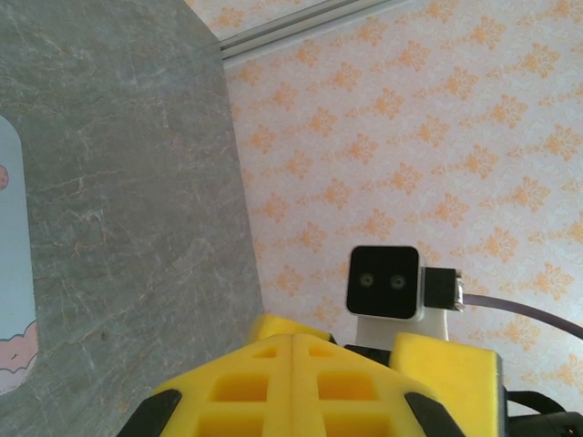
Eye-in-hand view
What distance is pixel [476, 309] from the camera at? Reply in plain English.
Pixel [476, 309] has a depth from the camera of 23.3 inches.
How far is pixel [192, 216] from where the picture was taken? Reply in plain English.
Seen from the camera, pixel [192, 216] lies at a depth of 18.3 inches.
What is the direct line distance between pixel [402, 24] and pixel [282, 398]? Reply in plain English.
The real-world distance between pixel [402, 24] and pixel [282, 398] is approximately 28.9 inches.
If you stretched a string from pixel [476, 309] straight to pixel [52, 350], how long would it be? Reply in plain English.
Measured point to point, pixel [476, 309] and pixel [52, 350] are 23.4 inches apart.
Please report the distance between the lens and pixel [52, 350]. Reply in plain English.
Pixel [52, 350] sits 9.9 inches from the camera.
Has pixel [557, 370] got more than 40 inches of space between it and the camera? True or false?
false
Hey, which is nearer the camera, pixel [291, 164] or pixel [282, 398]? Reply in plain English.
Of the two, pixel [291, 164] and pixel [282, 398], the one nearest the camera is pixel [282, 398].
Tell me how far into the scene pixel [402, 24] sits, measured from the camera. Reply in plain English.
The distance between the lens and pixel [402, 24] is 25.6 inches.
